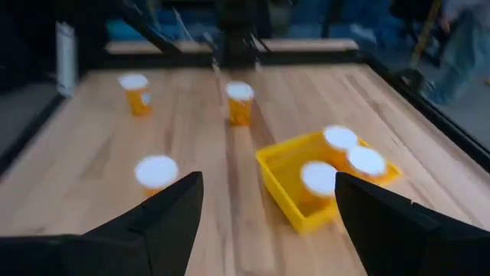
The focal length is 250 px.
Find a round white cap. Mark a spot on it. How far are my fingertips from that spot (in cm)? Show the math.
Where the fingertips would meet: at (273, 181), depth: about 10.9 cm
Round white cap: at (366, 160), depth: about 29.9 cm
Forward = object depth - fingertip depth = 29.9 - 10.9 = 19.0 cm
Right of the fingertips: about 13.0 cm
Down from the fingertips: about 0.7 cm
Straight-line distance = sqrt(forward^2 + right^2 + down^2) = sqrt(19.0^2 + 13.0^2 + 0.7^2) = 23.0 cm
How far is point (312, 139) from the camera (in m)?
0.358
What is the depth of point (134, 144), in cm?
40.9
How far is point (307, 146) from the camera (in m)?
0.360
